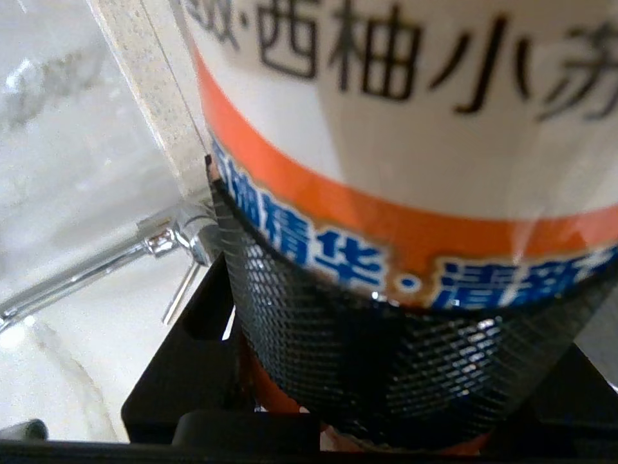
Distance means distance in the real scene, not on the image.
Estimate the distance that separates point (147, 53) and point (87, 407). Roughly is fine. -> roughly 45 centimeters
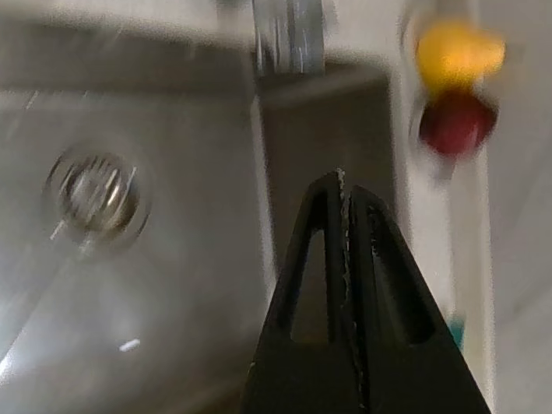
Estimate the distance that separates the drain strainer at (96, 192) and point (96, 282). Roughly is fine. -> roughly 10 centimeters
